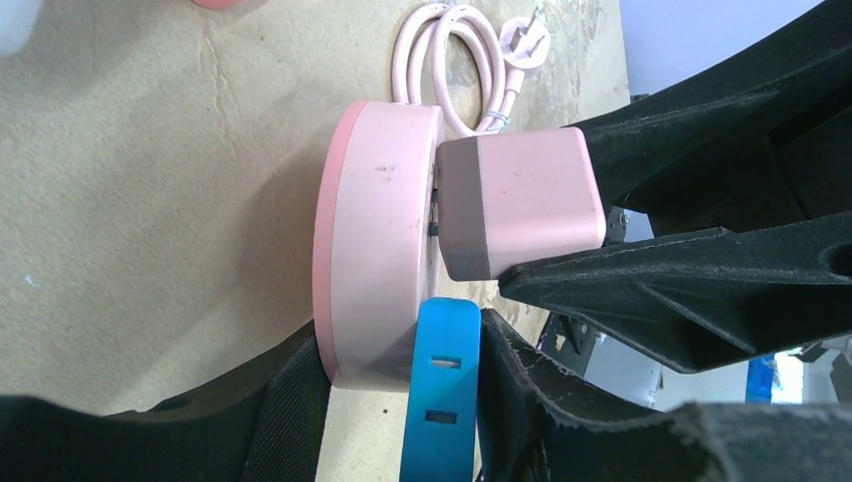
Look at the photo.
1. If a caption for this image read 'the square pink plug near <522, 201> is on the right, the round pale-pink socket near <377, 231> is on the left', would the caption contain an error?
No.
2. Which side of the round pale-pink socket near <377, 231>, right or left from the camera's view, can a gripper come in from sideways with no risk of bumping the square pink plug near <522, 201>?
Left.
